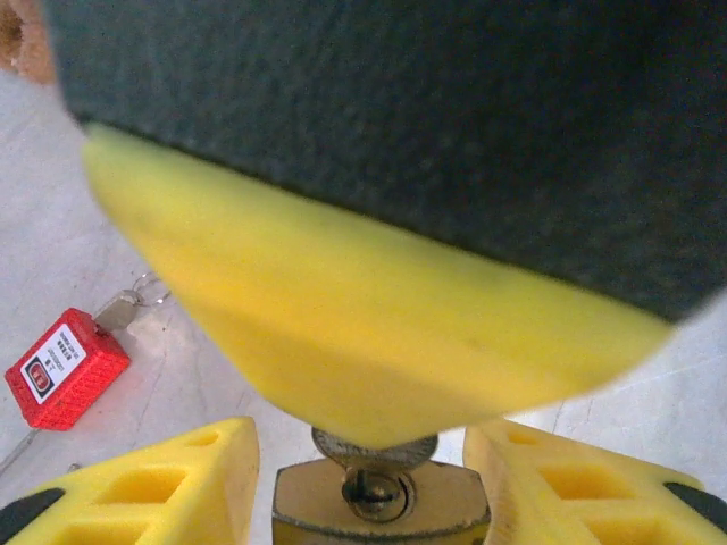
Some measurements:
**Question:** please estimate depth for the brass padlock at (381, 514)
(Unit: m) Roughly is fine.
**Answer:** Maybe 0.06 m.

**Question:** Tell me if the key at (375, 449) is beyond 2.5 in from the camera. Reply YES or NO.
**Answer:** NO

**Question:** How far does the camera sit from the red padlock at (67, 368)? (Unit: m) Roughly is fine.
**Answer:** It's 0.21 m away.

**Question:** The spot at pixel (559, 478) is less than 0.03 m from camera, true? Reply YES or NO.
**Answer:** NO

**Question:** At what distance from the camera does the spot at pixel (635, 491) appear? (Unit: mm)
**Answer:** Depth: 62 mm.

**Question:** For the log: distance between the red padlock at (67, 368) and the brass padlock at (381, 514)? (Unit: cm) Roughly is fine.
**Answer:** About 20 cm.

